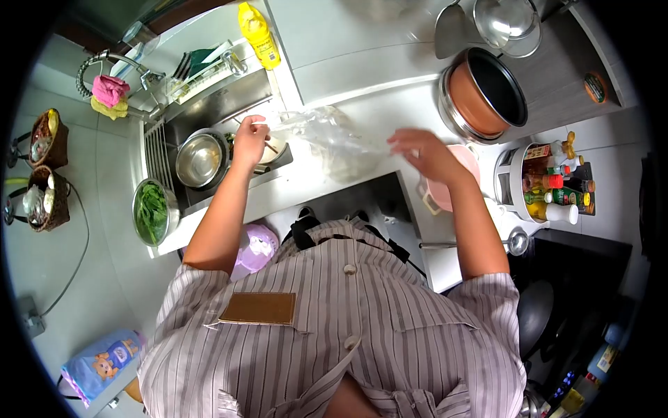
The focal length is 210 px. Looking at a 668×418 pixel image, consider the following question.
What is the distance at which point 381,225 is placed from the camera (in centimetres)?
129.9

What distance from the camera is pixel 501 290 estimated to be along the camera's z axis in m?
0.240

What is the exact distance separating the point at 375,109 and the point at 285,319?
1.797ft

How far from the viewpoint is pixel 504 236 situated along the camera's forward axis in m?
0.553

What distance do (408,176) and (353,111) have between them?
234mm

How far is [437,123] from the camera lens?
54.5 cm

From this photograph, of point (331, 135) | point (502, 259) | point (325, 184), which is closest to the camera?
point (502, 259)

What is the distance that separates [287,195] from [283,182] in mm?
36

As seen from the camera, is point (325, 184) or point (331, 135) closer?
point (331, 135)

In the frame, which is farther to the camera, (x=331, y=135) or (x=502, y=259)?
(x=331, y=135)

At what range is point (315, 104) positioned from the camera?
1.698ft

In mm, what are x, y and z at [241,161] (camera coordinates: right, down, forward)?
(-155, -81, 347)

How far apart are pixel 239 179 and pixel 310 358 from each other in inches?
11.77

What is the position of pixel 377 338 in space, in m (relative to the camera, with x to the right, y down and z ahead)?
(0.043, 0.119, 0.165)

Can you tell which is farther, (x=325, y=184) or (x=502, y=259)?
(x=325, y=184)

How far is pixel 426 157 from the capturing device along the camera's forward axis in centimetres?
31.1

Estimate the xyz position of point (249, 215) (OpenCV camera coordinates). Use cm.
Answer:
(-23.6, 2.4, 59.8)

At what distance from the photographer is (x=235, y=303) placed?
0.192m

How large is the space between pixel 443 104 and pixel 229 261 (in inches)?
23.80

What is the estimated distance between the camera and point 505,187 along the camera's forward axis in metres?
0.495

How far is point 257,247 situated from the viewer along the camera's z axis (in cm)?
122.2

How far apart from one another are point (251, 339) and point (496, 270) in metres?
0.354

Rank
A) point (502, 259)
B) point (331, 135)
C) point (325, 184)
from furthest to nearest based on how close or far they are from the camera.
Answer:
point (325, 184) > point (331, 135) > point (502, 259)
